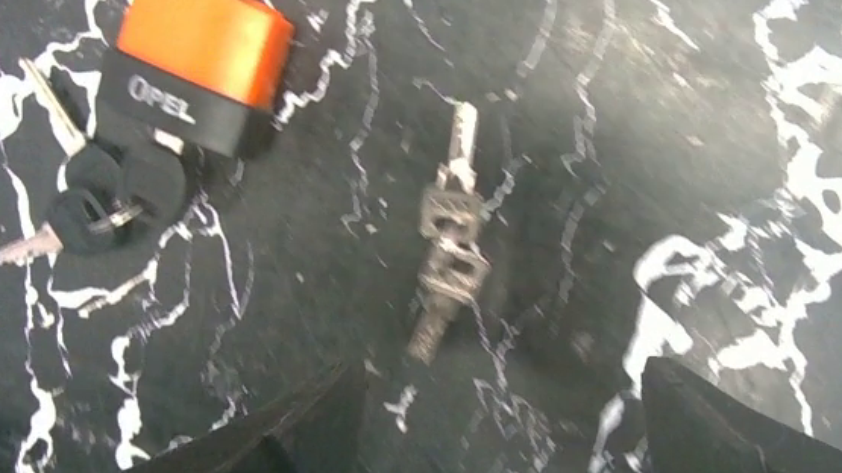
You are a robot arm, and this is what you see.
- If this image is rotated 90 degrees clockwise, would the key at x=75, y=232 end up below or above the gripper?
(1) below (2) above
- 2
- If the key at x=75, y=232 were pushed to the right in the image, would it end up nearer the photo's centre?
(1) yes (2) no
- 1
